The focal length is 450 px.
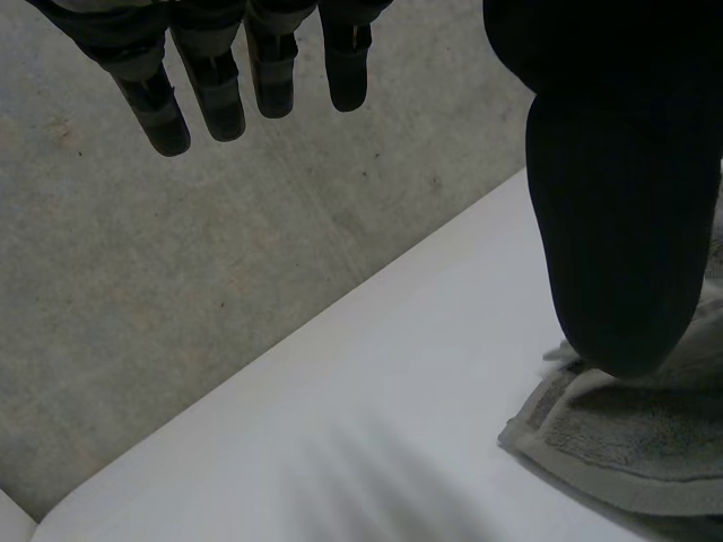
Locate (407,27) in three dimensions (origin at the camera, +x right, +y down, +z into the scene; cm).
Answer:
(7.6, -42.3, 75.4)

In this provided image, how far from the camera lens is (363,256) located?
0.76m

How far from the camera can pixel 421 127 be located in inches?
30.77

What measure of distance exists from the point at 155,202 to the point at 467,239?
463 mm

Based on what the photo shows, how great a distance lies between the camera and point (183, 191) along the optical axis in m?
0.64

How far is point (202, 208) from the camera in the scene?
65.2cm

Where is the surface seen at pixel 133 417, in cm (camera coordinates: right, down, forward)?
(-33.2, 20.7, 63.9)

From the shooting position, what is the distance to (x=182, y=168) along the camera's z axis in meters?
0.64

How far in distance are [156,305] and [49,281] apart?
0.14m

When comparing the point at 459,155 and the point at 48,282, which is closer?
the point at 48,282

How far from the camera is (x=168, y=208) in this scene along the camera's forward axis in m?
0.64

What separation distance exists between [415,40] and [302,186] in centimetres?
32.9

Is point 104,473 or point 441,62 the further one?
point 441,62

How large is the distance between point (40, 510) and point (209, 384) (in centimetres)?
26.7

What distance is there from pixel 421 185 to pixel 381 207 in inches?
3.51

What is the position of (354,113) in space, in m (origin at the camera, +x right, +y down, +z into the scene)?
(-0.014, -0.266, 0.730)

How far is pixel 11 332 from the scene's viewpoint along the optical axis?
0.57 m

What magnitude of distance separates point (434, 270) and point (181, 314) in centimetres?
37.8

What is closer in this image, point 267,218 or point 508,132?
point 267,218

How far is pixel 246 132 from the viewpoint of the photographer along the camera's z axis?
667mm

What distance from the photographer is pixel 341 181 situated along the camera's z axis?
0.73 m
